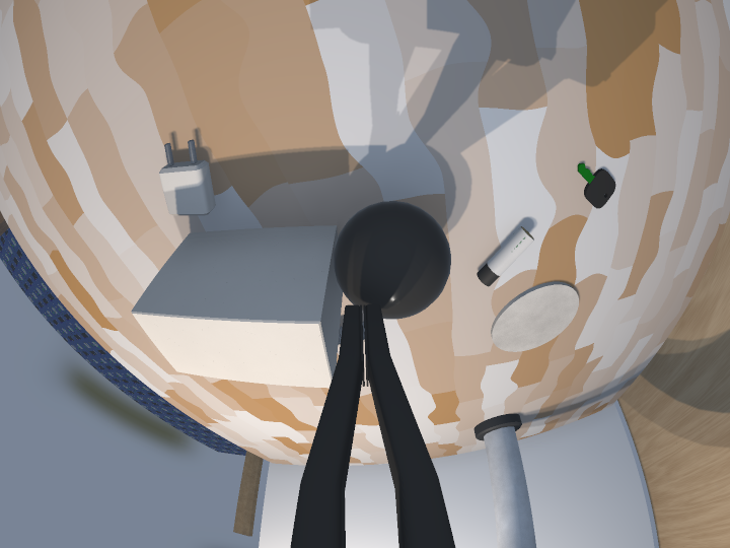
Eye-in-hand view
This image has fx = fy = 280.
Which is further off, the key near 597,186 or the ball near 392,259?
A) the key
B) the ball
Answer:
A
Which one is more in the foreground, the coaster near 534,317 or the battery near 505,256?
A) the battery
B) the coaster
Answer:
A
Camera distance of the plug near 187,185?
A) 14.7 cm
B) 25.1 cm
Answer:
A
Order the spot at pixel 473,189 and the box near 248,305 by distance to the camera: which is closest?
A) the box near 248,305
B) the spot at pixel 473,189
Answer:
A
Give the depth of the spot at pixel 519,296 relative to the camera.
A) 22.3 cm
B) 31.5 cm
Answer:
A
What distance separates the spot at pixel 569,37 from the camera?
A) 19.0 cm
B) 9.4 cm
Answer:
B
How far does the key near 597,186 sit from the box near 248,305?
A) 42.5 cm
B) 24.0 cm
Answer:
B
